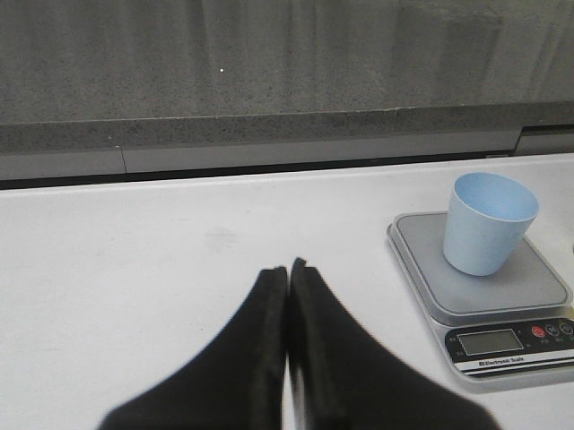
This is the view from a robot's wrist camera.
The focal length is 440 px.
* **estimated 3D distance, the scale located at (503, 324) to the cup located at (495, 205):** 11.3 centimetres.
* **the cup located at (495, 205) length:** 10.2 centimetres.
